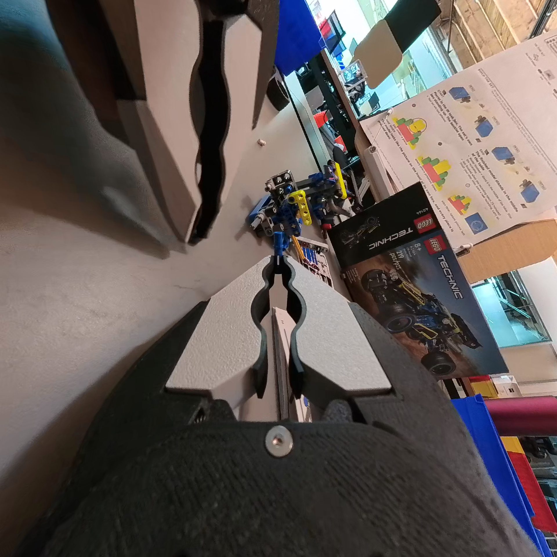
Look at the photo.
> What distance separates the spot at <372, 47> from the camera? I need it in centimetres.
~157.7 centimetres
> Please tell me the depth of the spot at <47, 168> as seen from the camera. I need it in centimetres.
~10.1 centimetres
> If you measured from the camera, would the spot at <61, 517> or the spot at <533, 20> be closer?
the spot at <61, 517>
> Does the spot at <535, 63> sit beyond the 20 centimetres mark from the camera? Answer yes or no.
yes
